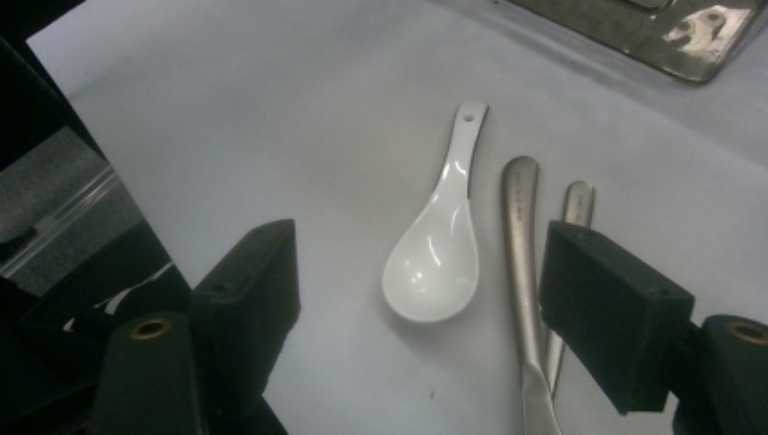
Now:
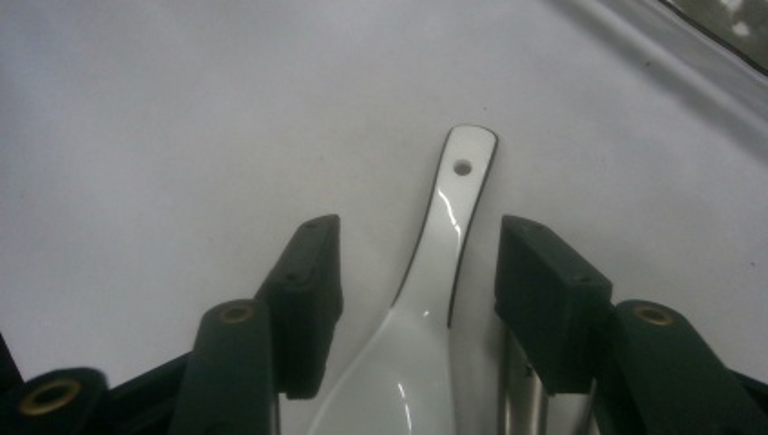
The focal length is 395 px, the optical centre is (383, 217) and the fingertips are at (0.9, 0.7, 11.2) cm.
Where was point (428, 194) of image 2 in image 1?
[449, 135]
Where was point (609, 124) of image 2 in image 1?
[554, 94]
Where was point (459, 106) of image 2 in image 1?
[463, 92]
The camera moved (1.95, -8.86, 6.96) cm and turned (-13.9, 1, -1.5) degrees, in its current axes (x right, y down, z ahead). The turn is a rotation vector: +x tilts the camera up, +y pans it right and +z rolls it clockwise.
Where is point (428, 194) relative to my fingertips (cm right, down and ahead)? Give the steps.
Match in image 1: (449, 135)
Lens distortion: small
Without the rotation = (449, 135) rotated by (13.9, -1, 1.5) degrees = (451, 30)
Shift in y = 30 - 194 = -164 px
Pixels from centre = 30 - 217 = -187 px
Depth = (focal length × move down - pixels from centre × move ahead) / shift = (395 × (-8.86) - (-187) × 6.96) / (-164) = (-3499.7 - (-1301.52)) / (-164) = -2198.18 / (-164) = 13.4 cm
Right of the camera = (x - centre x) × depth / focal length = (428 - 383) × 13.4 / 395 = 1.5 cm
Down from the camera = (y - centre y) × depth / focal length = (194 - 217) × 13.4 / 395 = -0.8 cm
Offset = (right, down, depth) - fingertips = (1.5, -0.8, 13.4) - (0.9, 0.7, 11.2) = (0.6, -1.5, 2.2) cm
Between the fingers? no
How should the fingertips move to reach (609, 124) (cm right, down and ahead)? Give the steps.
Match in image 1: (554, 94)
Lens distortion: small
Without the rotation = (554, 94) rotated by (13.9, -1, 1.5) degrees = (570, -15)
Shift in y = -15 - 124 = -139 px
Pixels from centre = -15 - 217 = -232 px
Depth = (focal length × move down - pixels from centre × move ahead) / shift = (395 × (-8.86) - (-232) × 6.96) / (-139) = (-3499.7 - (-1614.72)) / (-139) = -1884.98 / (-139) = 13.6 cm
Right of the camera = (x - centre x) × depth / focal length = (609 - 383) × 13.6 / 395 = 7.8 cm
Down from the camera = (y - centre y) × depth / focal length = (124 - 217) × 13.6 / 395 = -3.2 cm
Offset = (right, down, depth) - fingertips = (7.8, -3.2, 13.6) - (0.9, 0.7, 11.2) = (6.9, -3.9, 2.4) cm
Between the fingers? no
